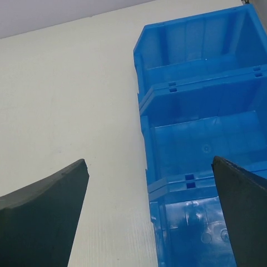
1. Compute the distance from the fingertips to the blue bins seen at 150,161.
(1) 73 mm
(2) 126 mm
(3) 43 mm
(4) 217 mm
4
